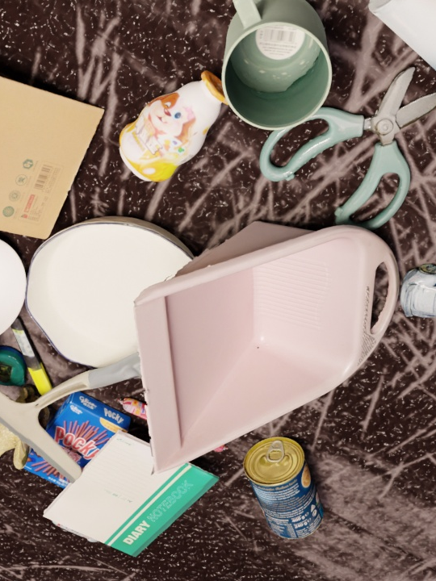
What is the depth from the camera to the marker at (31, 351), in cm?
90.3
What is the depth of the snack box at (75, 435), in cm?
97.4
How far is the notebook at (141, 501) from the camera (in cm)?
97.2
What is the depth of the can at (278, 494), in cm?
92.8
